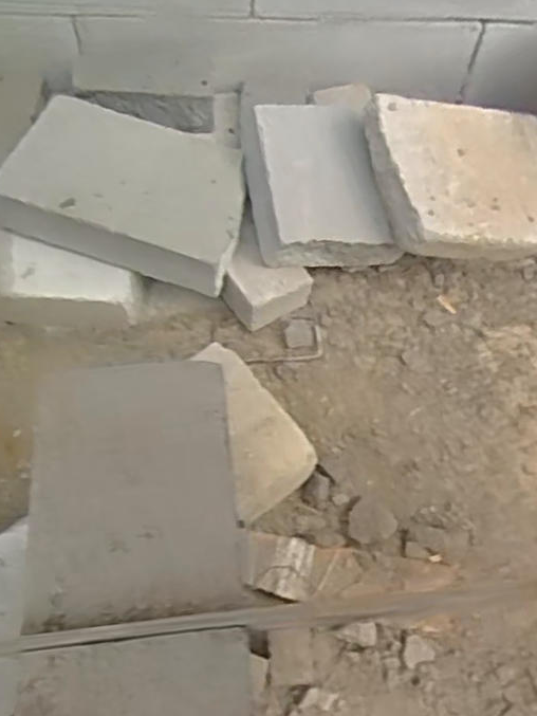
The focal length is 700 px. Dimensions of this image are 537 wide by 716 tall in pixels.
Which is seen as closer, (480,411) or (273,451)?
(273,451)

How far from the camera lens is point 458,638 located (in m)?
0.799

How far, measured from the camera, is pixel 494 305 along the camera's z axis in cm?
104.3

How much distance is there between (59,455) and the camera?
35.1 centimetres

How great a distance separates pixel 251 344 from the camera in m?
1.000

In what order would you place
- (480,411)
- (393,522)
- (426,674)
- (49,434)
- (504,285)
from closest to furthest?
1. (49,434)
2. (426,674)
3. (393,522)
4. (480,411)
5. (504,285)

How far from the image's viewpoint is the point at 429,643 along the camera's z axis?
2.602ft

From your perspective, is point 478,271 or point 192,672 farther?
point 478,271

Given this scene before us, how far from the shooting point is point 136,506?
0.341m

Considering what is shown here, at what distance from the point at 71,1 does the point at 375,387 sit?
28.81 inches

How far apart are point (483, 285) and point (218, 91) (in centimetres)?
54.0

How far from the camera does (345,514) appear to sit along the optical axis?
87.0 centimetres

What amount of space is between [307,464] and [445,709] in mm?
296

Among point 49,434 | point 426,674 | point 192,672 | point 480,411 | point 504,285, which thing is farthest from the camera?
point 504,285

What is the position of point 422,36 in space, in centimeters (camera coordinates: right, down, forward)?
(23.9, -50.0, 106.3)

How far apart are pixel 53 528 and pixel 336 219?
687mm

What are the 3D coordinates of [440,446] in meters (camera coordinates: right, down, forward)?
(0.225, 0.116, 0.919)

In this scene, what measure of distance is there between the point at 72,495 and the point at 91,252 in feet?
2.153

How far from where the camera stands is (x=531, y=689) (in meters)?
0.779

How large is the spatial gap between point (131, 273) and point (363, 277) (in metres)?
0.347

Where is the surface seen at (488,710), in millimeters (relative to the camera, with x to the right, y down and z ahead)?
(236, 376, 766)

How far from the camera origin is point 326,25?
3.443ft

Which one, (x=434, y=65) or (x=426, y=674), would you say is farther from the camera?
(x=434, y=65)
